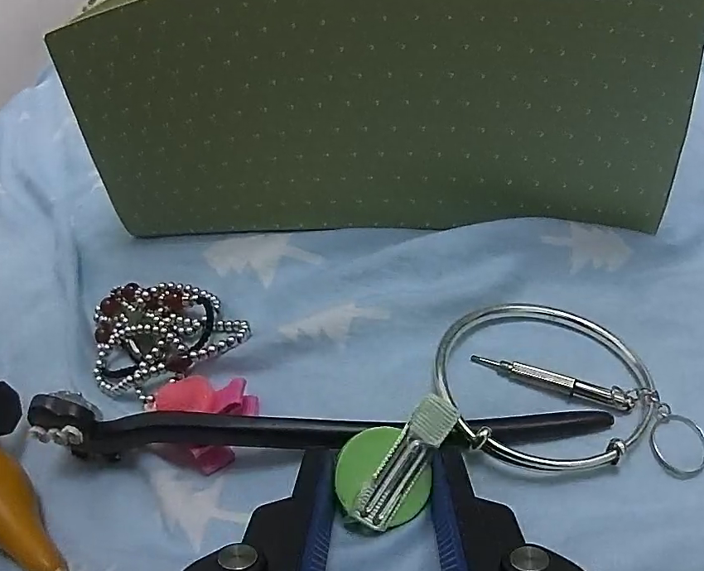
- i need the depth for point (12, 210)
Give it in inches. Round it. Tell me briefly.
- That's 11 inches.
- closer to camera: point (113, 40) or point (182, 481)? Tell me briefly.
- Point (182, 481) is closer.
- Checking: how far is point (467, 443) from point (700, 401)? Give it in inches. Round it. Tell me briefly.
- ~3 inches
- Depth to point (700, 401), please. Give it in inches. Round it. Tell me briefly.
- The depth is 5 inches.
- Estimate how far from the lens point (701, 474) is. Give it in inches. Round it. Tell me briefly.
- Estimated at 4 inches.
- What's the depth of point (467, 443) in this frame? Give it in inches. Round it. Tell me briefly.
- Roughly 5 inches.
